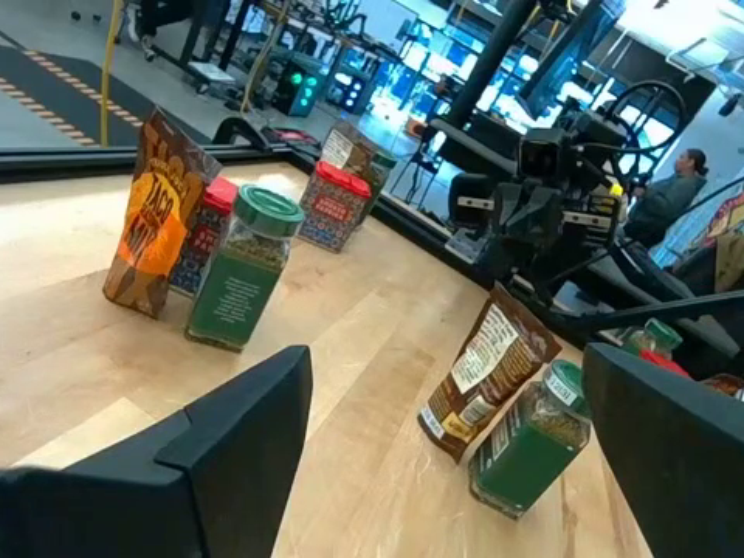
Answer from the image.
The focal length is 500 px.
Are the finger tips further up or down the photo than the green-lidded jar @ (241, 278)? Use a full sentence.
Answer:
The finger tips are further down in the photo.
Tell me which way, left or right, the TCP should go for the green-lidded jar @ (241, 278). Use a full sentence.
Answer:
Horizontally, the green-lidded jar @ (241, 278) is offset from the gripper to the left.
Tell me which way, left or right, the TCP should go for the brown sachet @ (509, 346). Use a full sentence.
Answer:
Horizontally, the brown sachet @ (509, 346) is offset from the gripper to the right.
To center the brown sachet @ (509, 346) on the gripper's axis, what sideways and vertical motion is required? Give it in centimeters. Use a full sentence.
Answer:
The alignment correction needed for the brown sachet @ (509, 346) in the gripper's frame is 6.7 centimeters right and 10.1 centimeters down.
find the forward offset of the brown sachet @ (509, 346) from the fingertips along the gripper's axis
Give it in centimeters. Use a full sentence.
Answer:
The forward distance from the fingertips along the gripper's pointing direction to the brown sachet @ (509, 346) is 21.2 centimeters.
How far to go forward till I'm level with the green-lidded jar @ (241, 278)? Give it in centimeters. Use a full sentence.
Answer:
Moving straight along its axis, the tool tip reaches the level of the green-lidded jar @ (241, 278) after 20.1 centimeters.
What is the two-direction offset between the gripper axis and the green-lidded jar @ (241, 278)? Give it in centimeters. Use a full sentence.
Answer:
Aligning the claw with the green-lidded jar @ (241, 278) in gripper coordinates takes 10.7 centimeters left and 4.9 centimeters down.
